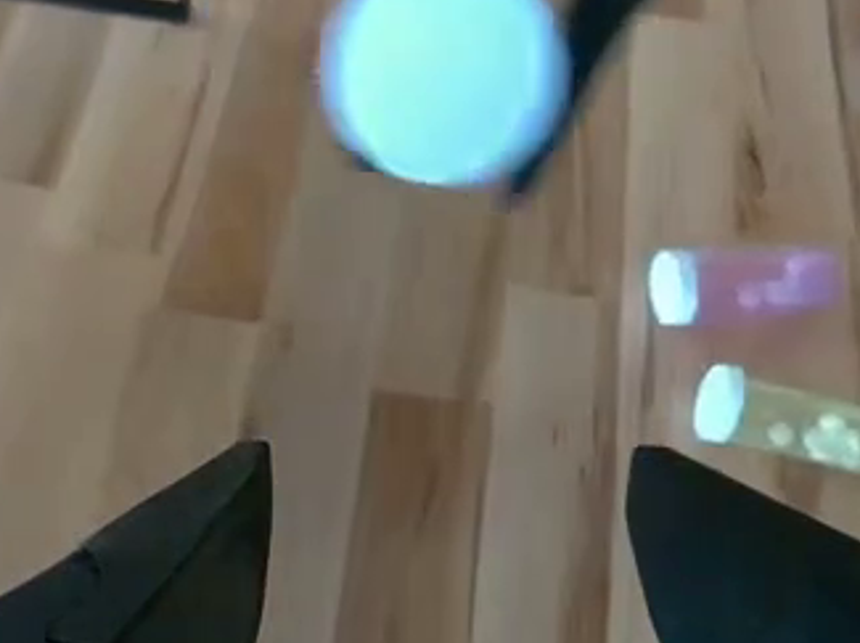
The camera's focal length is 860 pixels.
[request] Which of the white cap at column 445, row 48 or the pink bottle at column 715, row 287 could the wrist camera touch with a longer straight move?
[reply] The pink bottle
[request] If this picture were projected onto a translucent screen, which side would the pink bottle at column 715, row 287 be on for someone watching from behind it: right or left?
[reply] Left
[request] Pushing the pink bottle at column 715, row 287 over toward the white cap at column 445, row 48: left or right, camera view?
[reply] Left
